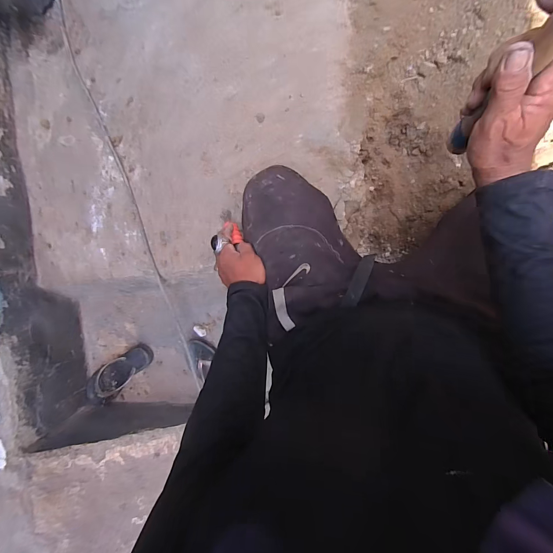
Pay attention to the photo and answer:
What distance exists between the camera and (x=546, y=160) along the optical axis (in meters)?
0.612

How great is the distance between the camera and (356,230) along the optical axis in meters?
0.749

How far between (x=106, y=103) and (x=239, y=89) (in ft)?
1.013

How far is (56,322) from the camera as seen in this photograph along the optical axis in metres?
0.806

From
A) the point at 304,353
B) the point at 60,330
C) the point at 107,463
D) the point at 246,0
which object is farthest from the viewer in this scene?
the point at 60,330

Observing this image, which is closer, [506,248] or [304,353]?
[506,248]

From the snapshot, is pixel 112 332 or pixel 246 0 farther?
pixel 112 332

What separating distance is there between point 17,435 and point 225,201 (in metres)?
0.700

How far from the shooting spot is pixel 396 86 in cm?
69.2

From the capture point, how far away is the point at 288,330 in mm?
504

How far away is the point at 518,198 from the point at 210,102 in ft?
2.048

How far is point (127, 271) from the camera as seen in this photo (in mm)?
765

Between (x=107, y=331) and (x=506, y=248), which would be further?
(x=107, y=331)

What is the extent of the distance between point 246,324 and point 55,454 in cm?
59.7

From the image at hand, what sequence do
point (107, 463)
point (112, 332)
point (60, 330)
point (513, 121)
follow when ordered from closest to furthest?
point (513, 121), point (107, 463), point (60, 330), point (112, 332)

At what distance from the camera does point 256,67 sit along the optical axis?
67.9 centimetres

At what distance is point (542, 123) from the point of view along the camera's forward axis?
0.276 metres

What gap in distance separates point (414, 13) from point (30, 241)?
0.999 m

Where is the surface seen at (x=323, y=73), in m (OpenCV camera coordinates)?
(0.098, -0.422, 0.655)

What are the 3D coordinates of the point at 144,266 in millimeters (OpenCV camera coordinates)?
(-314, -24, 754)

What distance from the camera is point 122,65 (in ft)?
2.319

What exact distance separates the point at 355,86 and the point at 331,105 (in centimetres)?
6.6

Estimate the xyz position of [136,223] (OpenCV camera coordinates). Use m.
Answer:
(-0.328, -0.125, 0.737)
